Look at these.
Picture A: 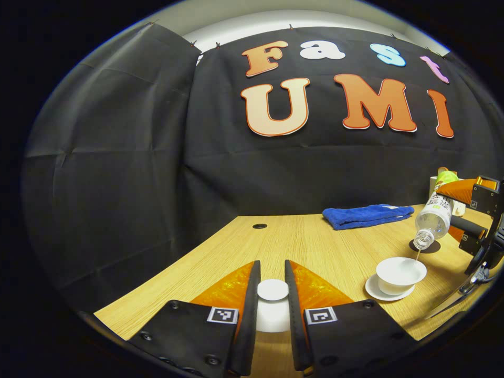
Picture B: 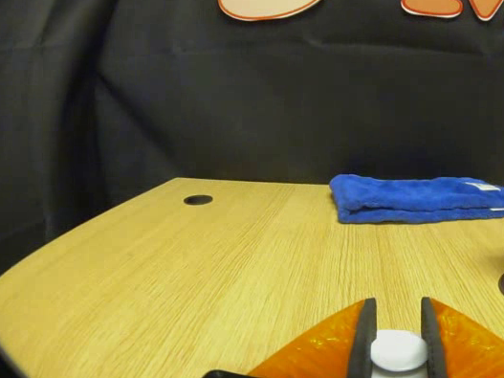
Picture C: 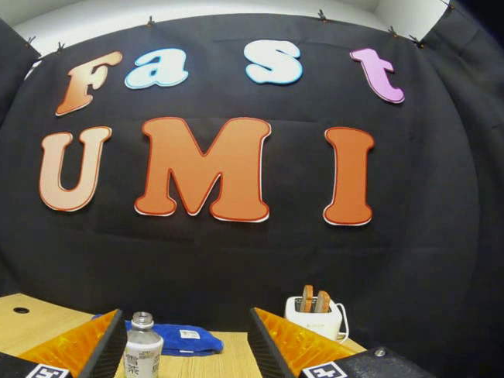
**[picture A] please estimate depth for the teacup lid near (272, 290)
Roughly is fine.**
The teacup lid near (272, 290) sits about 96 mm away.

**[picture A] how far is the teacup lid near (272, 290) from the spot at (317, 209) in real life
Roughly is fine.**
The distance is about 674 mm.

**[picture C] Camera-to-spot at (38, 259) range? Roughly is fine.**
527 mm, roughly.

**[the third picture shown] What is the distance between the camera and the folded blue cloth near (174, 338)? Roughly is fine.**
It's 454 mm away.

